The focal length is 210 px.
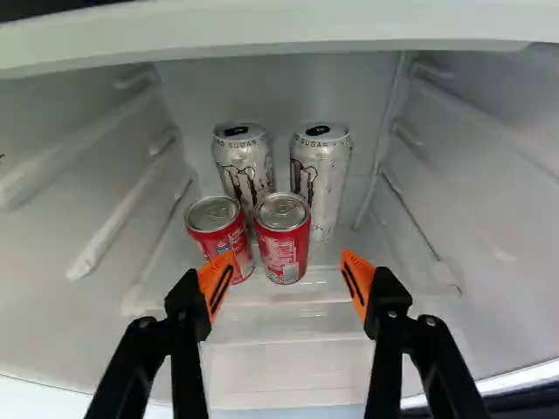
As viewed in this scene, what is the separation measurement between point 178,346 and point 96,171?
0.679ft

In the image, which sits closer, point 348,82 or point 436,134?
point 436,134

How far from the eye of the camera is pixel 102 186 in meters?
0.214

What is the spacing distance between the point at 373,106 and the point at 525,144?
0.230m

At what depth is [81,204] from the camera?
192 mm

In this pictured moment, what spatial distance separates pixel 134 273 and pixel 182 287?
0.170 m

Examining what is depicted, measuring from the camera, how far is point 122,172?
0.794 feet

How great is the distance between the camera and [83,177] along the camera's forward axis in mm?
194

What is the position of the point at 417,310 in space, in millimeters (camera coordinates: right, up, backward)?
(163, -115, -259)

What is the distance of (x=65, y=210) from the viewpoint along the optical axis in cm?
17.7

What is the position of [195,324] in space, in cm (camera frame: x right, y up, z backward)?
(-5.6, -6.5, -12.7)

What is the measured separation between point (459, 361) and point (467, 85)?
0.883ft

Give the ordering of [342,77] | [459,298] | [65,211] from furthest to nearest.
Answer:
[342,77] > [459,298] > [65,211]

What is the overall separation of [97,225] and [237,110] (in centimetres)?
25.2

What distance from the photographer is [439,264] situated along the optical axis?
26.0 cm

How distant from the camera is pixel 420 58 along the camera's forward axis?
0.954 ft

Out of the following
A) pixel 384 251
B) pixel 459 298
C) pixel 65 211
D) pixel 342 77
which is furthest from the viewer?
pixel 384 251

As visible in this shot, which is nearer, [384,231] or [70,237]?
[70,237]

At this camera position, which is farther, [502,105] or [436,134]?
[436,134]

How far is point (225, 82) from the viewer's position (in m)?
0.314

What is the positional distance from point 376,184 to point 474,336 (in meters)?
0.288

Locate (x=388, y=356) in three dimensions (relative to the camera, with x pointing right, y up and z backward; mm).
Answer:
(47, -65, -97)

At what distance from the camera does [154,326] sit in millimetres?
116
